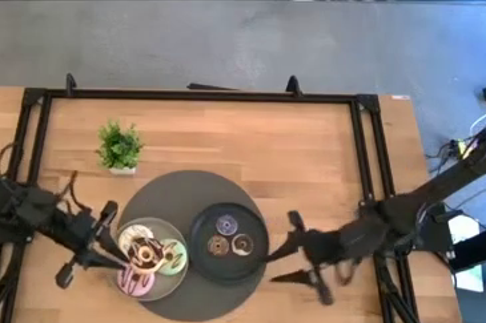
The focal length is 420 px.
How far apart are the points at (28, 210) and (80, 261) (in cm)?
13.5
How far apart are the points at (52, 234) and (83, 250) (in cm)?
6.7
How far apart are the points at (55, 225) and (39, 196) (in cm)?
8.3
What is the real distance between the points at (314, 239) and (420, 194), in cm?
20.2
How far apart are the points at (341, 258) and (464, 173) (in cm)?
25.0
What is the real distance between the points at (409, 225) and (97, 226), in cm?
56.7
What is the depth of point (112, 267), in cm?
79.5
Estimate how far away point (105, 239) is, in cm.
79.3
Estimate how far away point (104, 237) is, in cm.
79.1
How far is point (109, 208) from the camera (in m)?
0.818
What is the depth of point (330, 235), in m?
0.778
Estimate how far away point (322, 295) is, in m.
0.738
